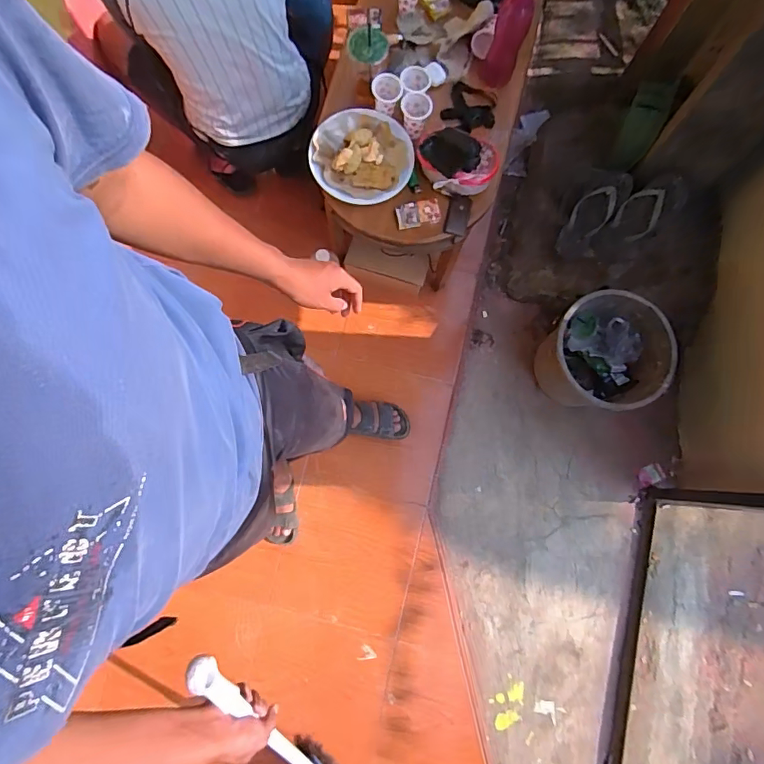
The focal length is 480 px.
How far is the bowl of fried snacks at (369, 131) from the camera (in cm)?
116.3
